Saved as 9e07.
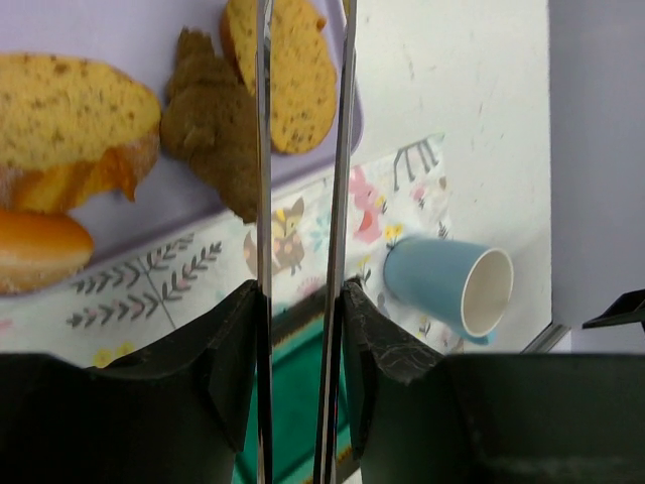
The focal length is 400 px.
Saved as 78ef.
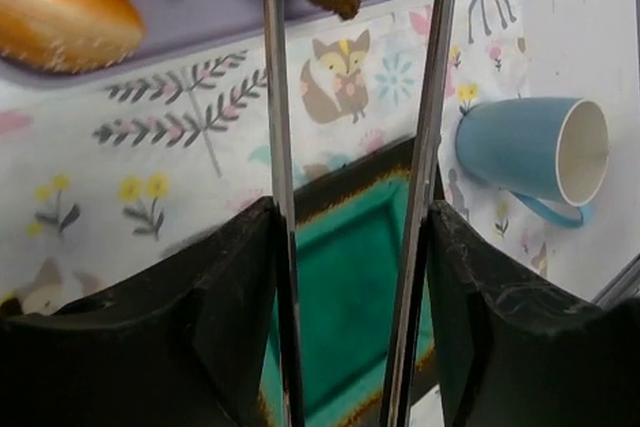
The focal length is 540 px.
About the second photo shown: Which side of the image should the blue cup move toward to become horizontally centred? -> Left.
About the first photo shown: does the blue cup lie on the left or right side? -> Right.
